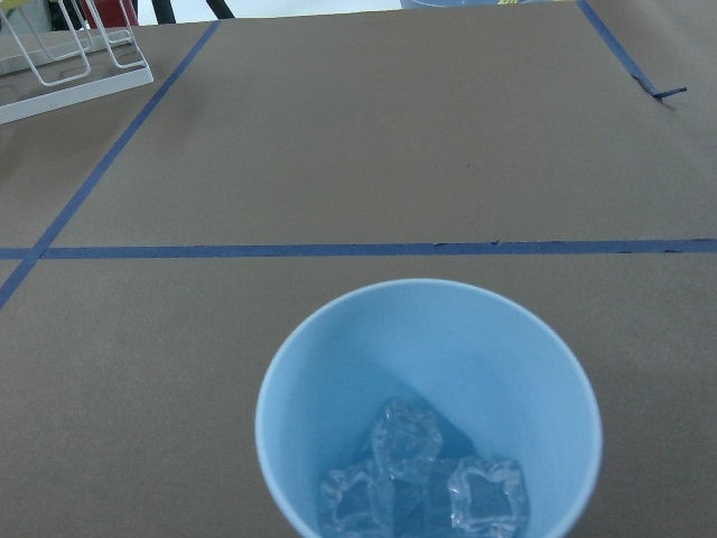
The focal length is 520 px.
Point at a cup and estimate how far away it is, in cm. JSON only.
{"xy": [449, 344], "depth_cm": 15.7}
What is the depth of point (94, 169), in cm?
37.5
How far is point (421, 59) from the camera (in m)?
0.470
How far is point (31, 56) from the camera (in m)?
0.531
